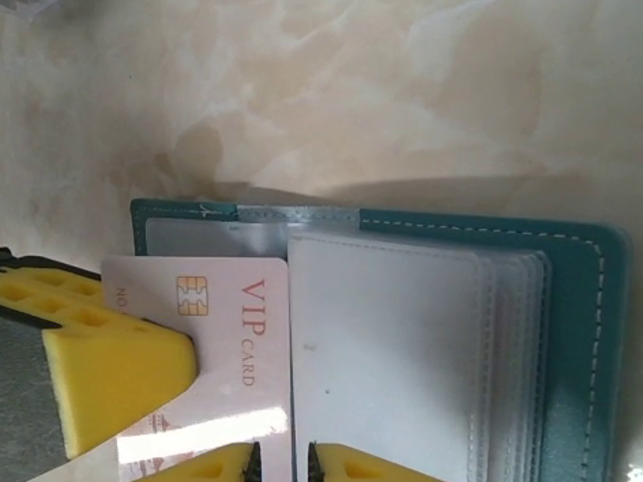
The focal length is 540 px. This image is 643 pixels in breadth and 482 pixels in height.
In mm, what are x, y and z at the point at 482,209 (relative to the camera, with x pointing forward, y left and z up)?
(115, -34, 7)

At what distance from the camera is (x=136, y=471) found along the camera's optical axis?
15.6cm

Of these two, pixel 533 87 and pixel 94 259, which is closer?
pixel 533 87

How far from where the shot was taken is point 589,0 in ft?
0.323

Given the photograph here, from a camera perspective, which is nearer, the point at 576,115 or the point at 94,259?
the point at 576,115

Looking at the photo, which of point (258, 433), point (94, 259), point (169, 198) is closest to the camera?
point (258, 433)

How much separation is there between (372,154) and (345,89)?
0.059ft

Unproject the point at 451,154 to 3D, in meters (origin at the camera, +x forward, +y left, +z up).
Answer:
(0.119, -0.028, 0.018)

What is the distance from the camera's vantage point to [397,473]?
0.250ft

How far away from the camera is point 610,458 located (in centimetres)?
9.9

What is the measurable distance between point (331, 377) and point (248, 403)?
34 mm

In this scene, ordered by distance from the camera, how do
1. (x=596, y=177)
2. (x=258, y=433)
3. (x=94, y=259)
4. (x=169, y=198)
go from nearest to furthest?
(x=596, y=177)
(x=258, y=433)
(x=169, y=198)
(x=94, y=259)

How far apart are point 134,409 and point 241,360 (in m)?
0.031

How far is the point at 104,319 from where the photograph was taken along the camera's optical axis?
144 millimetres

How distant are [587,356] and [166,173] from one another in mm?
147

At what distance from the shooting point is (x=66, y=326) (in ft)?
0.431

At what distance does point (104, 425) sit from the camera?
0.435ft

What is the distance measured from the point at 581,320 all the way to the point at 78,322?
4.78 inches

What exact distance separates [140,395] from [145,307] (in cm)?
2.5

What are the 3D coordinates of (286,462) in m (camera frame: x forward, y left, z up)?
(0.149, 0.010, -0.063)

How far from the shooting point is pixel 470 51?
0.113 meters

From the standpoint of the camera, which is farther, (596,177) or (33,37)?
(33,37)

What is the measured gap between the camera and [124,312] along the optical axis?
0.149 meters
